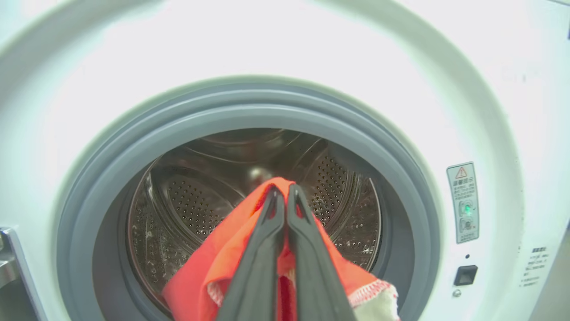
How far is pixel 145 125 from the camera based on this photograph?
13.5cm

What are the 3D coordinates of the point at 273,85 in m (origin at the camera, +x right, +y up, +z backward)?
(-0.007, 0.044, -0.138)

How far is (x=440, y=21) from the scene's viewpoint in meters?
0.12

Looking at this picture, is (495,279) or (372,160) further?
(495,279)

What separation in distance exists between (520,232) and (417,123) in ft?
0.48

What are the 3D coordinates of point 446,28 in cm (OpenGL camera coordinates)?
(9.8, 7.7, -12.6)

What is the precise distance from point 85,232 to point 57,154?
6.1 centimetres

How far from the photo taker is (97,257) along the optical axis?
0.17m

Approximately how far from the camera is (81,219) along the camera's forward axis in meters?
0.15

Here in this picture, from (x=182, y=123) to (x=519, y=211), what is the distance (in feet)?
0.90

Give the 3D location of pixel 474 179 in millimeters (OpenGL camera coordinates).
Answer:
(156, -20, -173)

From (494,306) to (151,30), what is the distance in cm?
37.0

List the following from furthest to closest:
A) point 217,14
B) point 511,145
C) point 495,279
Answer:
point 495,279, point 511,145, point 217,14

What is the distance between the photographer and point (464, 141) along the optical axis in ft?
0.53

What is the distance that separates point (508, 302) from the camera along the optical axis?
19.5 cm

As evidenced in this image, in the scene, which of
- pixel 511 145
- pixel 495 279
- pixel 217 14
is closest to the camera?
pixel 217 14

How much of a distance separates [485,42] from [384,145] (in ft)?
0.29

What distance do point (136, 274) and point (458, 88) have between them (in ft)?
1.17

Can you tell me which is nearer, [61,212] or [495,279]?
[61,212]

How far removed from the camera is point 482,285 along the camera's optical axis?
0.20 meters

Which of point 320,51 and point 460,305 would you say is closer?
point 320,51

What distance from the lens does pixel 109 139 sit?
135 millimetres

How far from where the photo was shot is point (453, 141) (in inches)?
6.35
